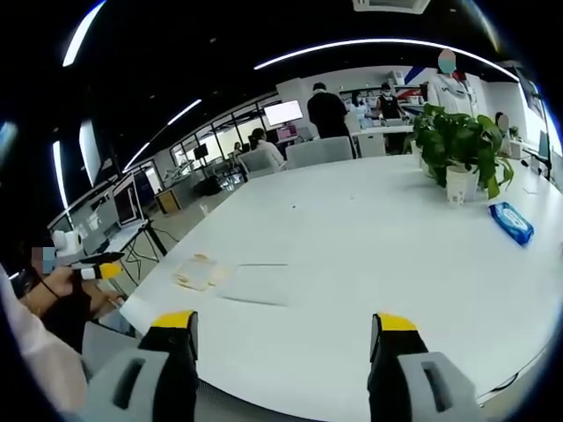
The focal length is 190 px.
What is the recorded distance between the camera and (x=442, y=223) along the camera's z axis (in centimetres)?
34.1

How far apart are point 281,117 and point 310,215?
278.6cm

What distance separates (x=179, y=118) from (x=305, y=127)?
3.446m

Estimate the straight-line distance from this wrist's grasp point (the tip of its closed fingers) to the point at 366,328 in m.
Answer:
0.183

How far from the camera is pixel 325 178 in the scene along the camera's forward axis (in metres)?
0.852

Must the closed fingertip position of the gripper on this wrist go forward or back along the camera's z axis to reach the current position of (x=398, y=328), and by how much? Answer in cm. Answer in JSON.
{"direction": "back", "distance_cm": 5.3}

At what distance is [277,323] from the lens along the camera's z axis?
0.289 m

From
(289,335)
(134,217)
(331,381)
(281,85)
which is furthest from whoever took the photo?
(281,85)

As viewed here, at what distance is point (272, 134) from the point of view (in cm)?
314.1

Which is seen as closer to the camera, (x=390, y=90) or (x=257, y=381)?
(x=257, y=381)

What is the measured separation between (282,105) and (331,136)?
3.634 feet

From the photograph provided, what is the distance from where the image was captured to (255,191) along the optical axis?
1.026m

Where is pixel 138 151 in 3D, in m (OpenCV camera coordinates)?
(-4.663, -2.419, 4.273)

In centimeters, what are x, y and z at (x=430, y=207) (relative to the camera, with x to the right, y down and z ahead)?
(43.1, -5.7, 41.5)

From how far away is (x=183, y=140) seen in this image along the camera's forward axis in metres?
5.079

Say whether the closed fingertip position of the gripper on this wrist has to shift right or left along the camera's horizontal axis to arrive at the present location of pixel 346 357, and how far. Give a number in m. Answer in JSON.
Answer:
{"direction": "right", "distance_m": 0.077}

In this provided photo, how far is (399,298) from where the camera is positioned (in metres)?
0.248

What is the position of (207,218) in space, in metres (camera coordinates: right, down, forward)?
(-0.384, -0.040, 0.885)

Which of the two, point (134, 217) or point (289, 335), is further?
point (134, 217)

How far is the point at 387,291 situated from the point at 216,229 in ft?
2.098

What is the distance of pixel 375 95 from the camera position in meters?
3.352

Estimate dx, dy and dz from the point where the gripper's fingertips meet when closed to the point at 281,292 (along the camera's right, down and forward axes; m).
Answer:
(-0.015, 0.075, 0.223)

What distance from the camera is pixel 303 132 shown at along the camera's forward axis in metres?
4.126

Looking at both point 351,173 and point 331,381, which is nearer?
point 331,381

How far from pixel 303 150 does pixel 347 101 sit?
12.777 ft

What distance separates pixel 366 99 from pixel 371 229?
4.445m

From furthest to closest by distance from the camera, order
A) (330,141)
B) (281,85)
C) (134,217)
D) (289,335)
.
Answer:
(281,85), (330,141), (134,217), (289,335)
